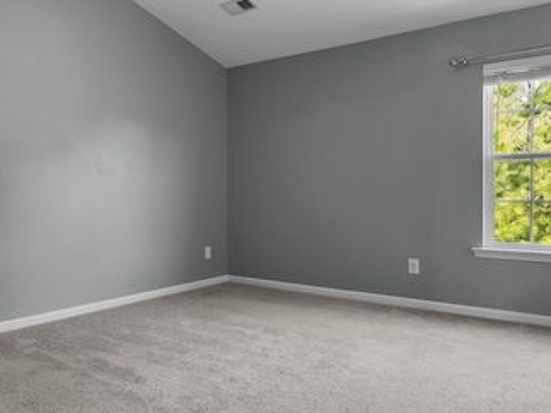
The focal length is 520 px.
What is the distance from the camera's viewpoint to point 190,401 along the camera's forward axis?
2.47 metres

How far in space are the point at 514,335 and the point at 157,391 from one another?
2.62 m

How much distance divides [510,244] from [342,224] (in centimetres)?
137

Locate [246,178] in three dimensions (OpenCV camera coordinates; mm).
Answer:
(-346, -311, 5670)

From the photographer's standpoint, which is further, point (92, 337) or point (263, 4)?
point (263, 4)

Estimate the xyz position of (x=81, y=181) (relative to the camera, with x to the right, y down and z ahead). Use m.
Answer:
(-1.62, -0.21, 4.08)

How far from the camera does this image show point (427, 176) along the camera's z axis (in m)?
4.68

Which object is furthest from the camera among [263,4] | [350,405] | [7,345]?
[263,4]

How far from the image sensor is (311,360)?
125 inches

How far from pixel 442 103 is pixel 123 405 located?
3545mm

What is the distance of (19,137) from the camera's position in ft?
11.8

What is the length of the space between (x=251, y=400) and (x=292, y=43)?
3.59m

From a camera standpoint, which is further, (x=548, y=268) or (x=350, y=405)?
(x=548, y=268)

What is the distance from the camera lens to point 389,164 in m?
4.85

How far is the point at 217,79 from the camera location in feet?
18.6

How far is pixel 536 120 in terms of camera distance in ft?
14.5

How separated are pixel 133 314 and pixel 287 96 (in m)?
2.68

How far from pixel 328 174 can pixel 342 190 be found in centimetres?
20

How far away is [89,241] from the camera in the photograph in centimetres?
417

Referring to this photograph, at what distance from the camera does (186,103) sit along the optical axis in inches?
206

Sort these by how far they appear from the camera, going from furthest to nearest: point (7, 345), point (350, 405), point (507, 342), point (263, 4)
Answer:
point (263, 4) → point (507, 342) → point (7, 345) → point (350, 405)

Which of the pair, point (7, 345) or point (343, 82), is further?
point (343, 82)

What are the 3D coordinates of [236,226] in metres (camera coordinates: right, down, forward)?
(-0.47, 0.22, 5.77)
